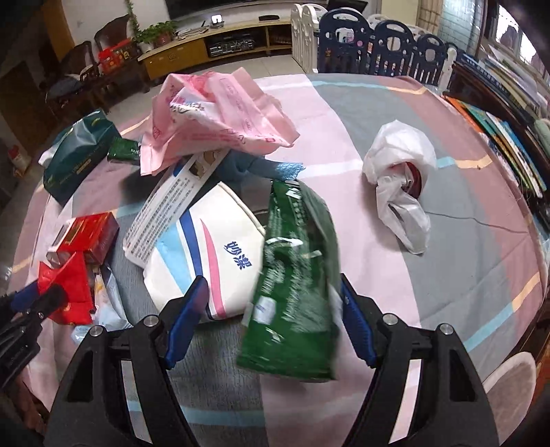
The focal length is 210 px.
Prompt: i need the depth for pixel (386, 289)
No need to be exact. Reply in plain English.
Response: It's about 6 in away.

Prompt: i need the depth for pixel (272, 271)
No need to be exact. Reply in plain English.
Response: It's about 4 in away.

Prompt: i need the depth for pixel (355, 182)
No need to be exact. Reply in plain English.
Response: It's about 8 in away.

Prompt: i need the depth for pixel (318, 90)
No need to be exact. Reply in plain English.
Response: It's about 11 in away.

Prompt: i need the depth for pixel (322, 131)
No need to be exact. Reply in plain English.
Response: It's about 9 in away.

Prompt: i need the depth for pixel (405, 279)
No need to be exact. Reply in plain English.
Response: It's about 6 in away.

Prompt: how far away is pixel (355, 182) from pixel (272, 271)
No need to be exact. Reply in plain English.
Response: About 5 in apart.

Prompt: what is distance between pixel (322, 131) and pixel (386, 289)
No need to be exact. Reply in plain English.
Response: Estimated: 7 in.

